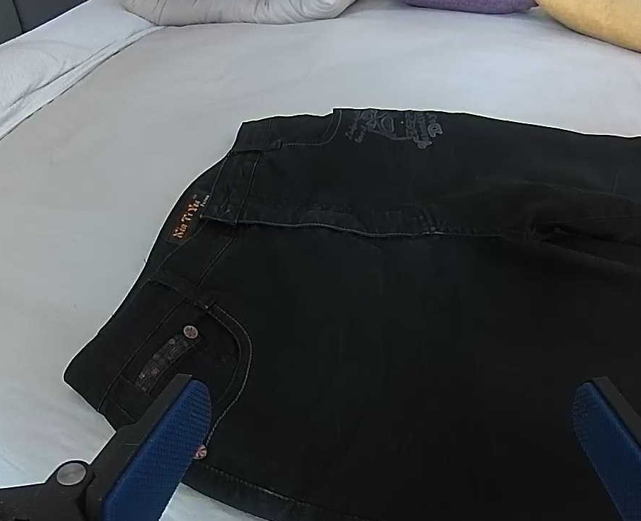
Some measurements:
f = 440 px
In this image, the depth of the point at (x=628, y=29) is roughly 71.5 centimeters.
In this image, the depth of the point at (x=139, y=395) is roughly 25.5 centimeters.
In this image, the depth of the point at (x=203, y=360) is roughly 27.0 centimeters.
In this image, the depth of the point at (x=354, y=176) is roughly 39.8 centimeters.
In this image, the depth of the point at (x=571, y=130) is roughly 45.2 centimeters.
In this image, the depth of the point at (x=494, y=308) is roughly 27.6 centimeters.
